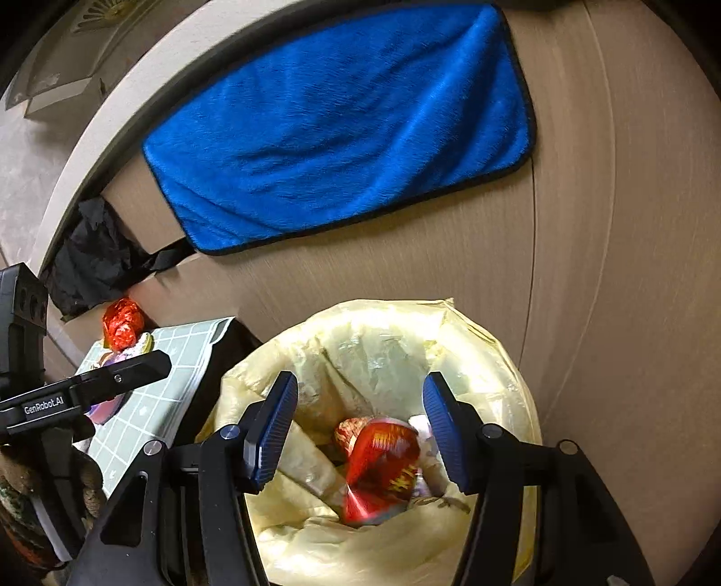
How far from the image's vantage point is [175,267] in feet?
1.009

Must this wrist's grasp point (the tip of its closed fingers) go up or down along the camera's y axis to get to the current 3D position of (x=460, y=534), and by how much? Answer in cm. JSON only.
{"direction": "down", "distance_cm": 7.6}

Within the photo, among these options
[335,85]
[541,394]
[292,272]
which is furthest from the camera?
[541,394]

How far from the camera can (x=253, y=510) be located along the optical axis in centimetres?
13.2

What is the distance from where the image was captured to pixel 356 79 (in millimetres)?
154

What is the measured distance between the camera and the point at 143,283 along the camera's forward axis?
1.098ft

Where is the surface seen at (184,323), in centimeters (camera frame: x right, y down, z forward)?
(-27.7, 2.9, 37.6)

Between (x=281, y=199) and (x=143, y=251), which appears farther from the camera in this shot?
(x=143, y=251)

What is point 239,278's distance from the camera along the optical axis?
30.3cm

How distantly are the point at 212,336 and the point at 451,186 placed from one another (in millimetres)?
307

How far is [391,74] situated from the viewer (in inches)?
5.90

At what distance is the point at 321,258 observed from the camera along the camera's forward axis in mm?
273

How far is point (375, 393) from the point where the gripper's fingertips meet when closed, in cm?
16.6

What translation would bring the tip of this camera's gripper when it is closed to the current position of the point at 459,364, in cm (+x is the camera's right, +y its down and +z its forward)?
(7.1, 0.6, 5.6)

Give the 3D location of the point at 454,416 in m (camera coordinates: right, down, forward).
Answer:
(0.032, 0.037, 0.083)

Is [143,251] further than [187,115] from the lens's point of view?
Yes

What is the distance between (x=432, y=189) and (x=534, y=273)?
14.5cm

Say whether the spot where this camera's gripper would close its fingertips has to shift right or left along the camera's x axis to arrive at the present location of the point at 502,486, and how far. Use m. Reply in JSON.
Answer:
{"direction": "right", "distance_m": 0.034}

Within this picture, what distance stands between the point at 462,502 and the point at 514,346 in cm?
26.4

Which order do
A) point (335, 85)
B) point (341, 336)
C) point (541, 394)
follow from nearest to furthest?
1. point (335, 85)
2. point (341, 336)
3. point (541, 394)

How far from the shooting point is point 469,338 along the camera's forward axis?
0.636 feet

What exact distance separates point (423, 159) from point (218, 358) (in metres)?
0.301

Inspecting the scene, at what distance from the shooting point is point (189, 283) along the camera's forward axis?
0.320 m

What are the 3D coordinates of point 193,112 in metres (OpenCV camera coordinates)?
(-0.150, -0.176, 0.173)

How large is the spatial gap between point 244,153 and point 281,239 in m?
0.091

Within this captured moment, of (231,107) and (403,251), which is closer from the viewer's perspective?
(231,107)

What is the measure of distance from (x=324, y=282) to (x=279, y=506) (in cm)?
21.7
